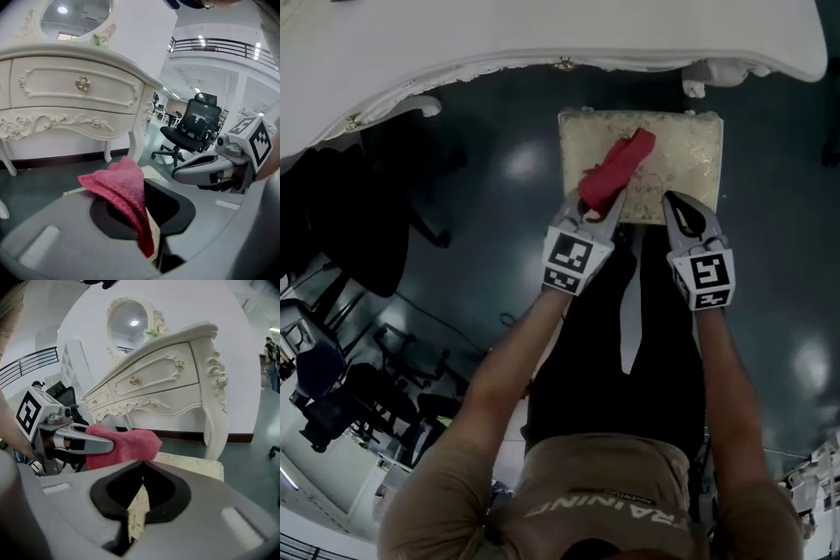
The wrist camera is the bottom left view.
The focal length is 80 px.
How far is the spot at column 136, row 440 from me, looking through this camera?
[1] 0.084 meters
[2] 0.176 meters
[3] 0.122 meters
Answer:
[2] 0.176 meters
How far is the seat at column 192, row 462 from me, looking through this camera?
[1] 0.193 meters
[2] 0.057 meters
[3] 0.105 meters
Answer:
[1] 0.193 meters
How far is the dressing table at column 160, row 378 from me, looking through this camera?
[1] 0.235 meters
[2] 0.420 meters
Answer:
[1] 0.235 meters
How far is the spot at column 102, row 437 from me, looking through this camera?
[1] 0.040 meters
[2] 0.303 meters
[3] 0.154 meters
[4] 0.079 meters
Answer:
[3] 0.154 meters
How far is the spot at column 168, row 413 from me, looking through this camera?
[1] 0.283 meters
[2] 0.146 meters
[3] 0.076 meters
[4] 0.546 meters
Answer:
[1] 0.283 meters
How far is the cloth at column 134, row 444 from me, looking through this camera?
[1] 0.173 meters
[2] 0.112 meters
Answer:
[1] 0.173 meters
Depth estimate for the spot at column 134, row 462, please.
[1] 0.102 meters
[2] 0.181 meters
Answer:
[1] 0.102 meters
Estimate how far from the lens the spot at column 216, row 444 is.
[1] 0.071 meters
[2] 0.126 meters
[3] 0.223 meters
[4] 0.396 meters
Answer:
[3] 0.223 meters
